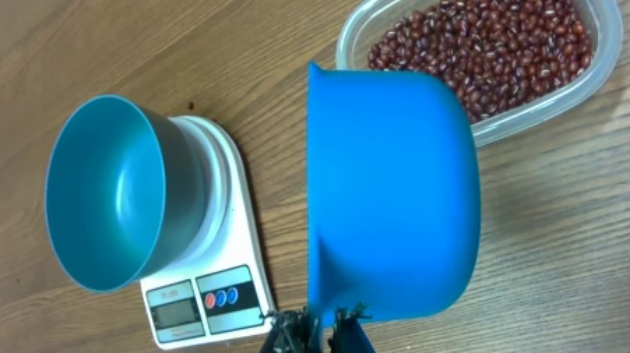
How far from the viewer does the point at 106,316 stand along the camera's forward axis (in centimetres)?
53.4

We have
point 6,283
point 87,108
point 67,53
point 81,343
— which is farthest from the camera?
point 6,283

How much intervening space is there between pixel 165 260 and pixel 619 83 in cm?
35.5

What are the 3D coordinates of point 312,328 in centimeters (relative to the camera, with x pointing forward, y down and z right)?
(8.2, 2.7, 0.0)

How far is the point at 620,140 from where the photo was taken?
0.279m

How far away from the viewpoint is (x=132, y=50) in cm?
54.0

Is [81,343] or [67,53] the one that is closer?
[81,343]

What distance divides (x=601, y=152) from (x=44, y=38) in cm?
69.5

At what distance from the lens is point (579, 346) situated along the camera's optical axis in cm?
28.5

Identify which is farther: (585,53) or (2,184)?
(2,184)

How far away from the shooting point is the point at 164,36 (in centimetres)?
51.2

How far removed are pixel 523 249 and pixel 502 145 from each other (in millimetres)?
73

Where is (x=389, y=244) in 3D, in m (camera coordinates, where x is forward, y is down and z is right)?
(0.088, 0.013, 0.014)

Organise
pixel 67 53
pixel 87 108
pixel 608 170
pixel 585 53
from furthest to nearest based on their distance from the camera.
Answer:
1. pixel 67 53
2. pixel 87 108
3. pixel 608 170
4. pixel 585 53

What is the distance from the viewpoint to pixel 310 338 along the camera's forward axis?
0.257ft

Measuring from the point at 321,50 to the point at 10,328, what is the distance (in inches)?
23.31

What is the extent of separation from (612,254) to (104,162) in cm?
43.7

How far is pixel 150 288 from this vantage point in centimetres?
46.6

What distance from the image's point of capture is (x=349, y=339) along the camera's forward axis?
0.078 meters

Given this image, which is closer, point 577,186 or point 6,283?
point 577,186

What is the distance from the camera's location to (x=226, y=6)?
464 millimetres

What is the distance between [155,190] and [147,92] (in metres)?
0.139

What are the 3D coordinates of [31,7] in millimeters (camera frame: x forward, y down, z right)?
(624, -231, -387)
